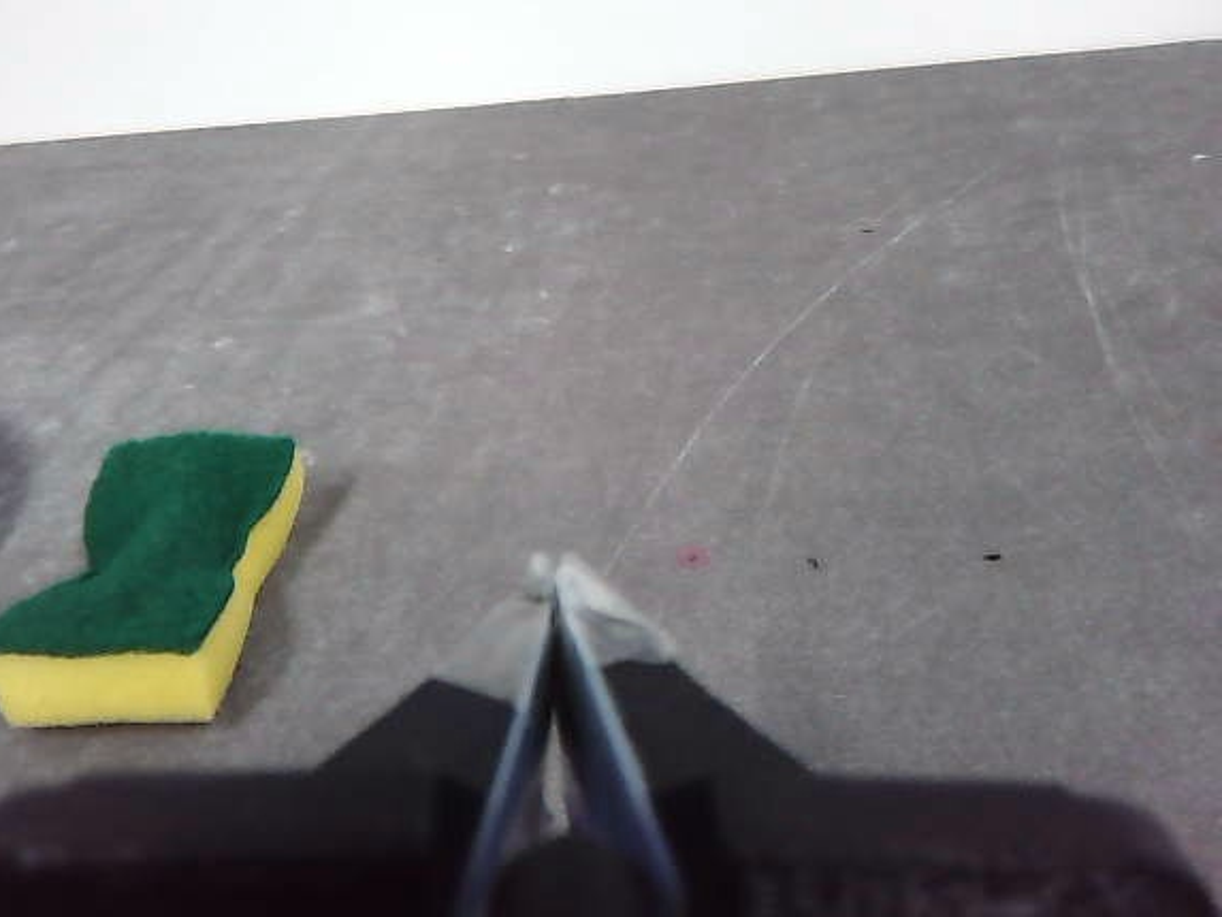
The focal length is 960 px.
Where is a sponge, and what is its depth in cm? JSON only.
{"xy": [135, 640], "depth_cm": 25.7}
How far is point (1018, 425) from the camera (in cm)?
34.7
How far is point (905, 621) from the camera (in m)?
0.28
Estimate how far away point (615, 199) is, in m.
0.57
